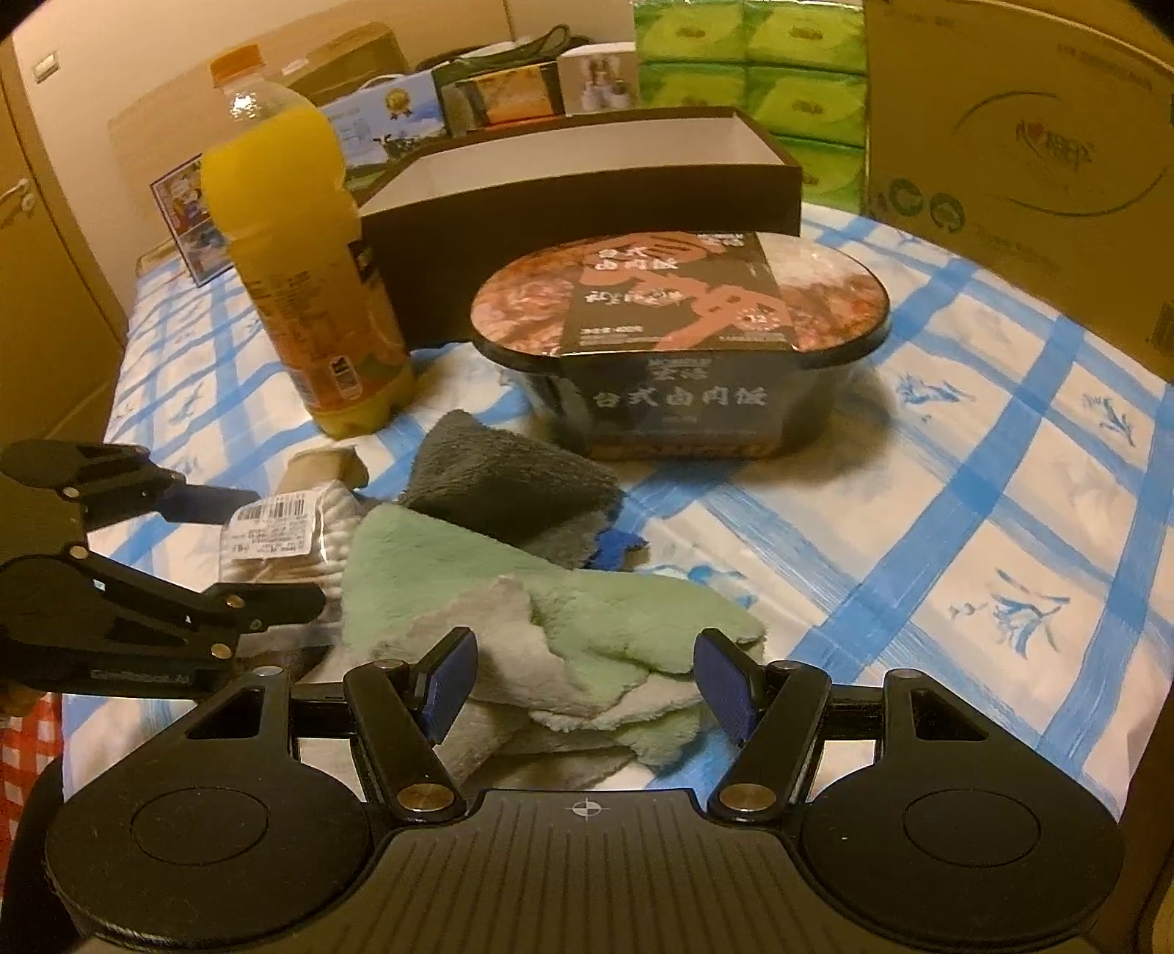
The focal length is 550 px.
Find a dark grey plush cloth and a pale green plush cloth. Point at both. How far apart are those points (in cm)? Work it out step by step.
Dark grey plush cloth: at (505, 476), depth ≈ 22.6 cm
Pale green plush cloth: at (469, 579), depth ≈ 19.7 cm
Gap across the image ≈ 4.0 cm
Depth gap = 22.6 − 19.7 = 2.9 cm
Total distance = √(gap across the image² + depth gap²) = √(4.0² + 2.9²) = 4.9 cm
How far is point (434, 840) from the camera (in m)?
0.05
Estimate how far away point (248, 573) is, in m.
0.21
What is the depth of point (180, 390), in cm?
46.9
